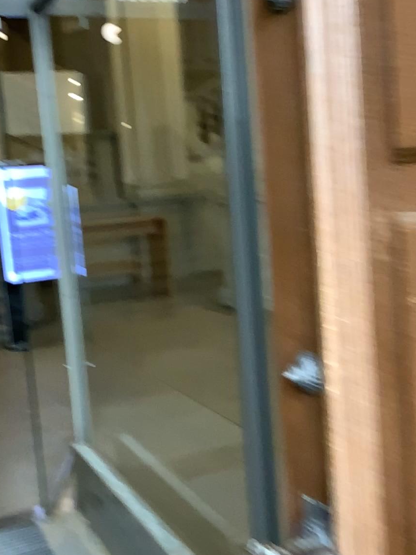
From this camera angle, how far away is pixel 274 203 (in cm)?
111

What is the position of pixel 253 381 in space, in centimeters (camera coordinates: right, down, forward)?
(11, 26, 192)

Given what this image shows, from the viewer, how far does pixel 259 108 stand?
116cm

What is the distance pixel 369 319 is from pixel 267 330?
701mm

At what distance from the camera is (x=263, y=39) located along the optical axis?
1.09 m

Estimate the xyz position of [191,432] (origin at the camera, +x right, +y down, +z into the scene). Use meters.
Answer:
(-0.10, 0.95, 4.76)

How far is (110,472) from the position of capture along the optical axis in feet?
10.2

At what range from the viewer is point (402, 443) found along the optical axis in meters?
0.96

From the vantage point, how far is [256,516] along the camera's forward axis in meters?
1.91

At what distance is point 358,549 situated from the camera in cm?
105

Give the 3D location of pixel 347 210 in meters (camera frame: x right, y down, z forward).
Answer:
(0.18, -0.08, 0.99)

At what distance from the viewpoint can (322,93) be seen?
979 millimetres

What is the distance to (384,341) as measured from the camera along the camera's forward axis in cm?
97
